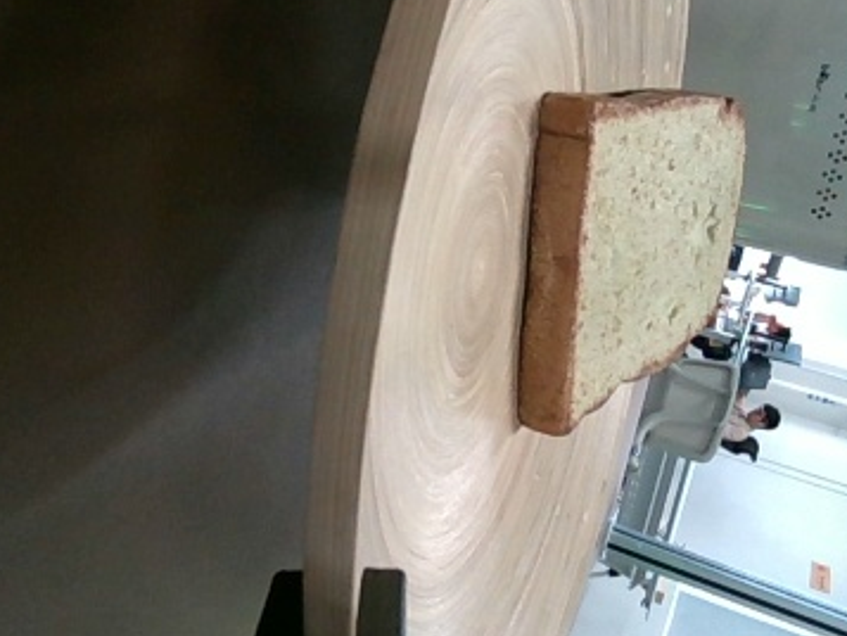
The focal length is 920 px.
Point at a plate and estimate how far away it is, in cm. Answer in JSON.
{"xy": [437, 314], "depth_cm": 20.0}
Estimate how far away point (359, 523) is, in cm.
13.3
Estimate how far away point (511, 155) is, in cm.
22.0
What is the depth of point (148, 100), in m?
0.189
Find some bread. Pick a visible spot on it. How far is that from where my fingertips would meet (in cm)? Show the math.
Where the fingertips would meet: pixel (338, 623), depth ≈ 16.4 cm
Bread: pixel (627, 255), depth ≈ 25.9 cm
Ahead = object depth - fingertip depth = 25.9 - 16.4 = 9.5 cm
Right of the fingertips ≈ 7.5 cm
Down from the fingertips ≈ -6.8 cm
Straight-line distance = sqrt(ahead^2 + right^2 + down^2) = sqrt(9.5^2 + 7.5^2 + (-6.8)^2) = 13.9 cm
